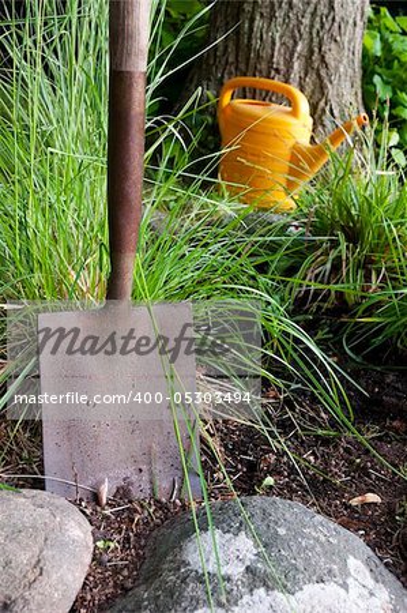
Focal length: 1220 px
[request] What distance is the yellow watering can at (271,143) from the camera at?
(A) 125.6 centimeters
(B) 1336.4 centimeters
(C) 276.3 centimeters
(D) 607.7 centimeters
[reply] C
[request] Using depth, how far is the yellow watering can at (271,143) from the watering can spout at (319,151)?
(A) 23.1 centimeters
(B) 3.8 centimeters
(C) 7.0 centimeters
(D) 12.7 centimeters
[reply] D
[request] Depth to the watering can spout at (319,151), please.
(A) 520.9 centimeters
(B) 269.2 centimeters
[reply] B
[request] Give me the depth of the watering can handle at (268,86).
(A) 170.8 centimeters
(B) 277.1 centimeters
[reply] B
